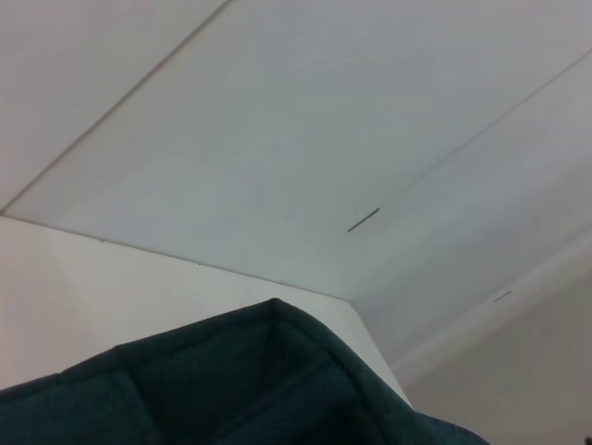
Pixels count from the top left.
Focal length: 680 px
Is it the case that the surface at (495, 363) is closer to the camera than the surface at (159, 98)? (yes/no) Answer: No
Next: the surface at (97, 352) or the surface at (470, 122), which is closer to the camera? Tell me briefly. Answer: The surface at (97, 352), by the look of it.
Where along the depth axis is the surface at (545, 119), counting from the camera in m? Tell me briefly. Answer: I'd say 0.726 m.
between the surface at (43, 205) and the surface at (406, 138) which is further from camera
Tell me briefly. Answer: The surface at (406, 138) is farther.
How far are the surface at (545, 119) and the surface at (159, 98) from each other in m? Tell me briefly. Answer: It's about 0.457 m.
